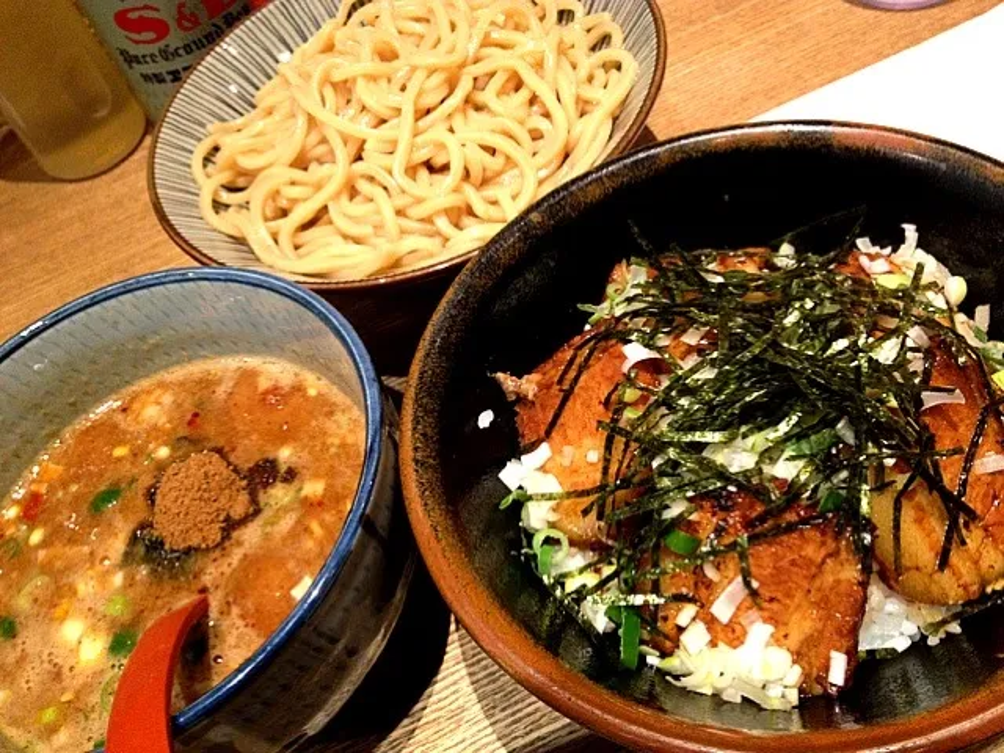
Operator: Please work out how wide the sliced green onion at 631,637 is. Give it in cm.
Robot: 0.4 centimetres.
Operator: Let me know the depth of the sliced green onion at 631,637.
A. 30.7 centimetres
B. 53.6 centimetres
Robot: A
